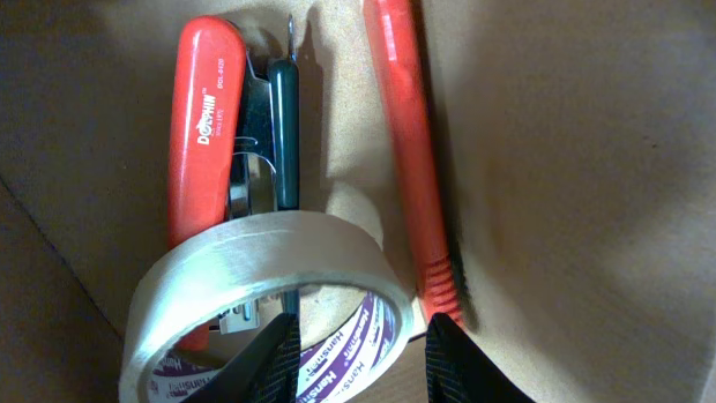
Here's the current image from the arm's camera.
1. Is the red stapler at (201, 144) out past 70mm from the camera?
Yes.
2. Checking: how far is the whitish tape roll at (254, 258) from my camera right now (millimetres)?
88mm.
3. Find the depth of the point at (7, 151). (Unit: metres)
It's roughly 0.105m from the lens.
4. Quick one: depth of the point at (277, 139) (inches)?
Close to 4.1in.
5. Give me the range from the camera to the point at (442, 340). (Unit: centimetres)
Depth: 7.7cm.
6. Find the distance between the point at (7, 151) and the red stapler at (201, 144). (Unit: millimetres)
They're about 59mm apart.
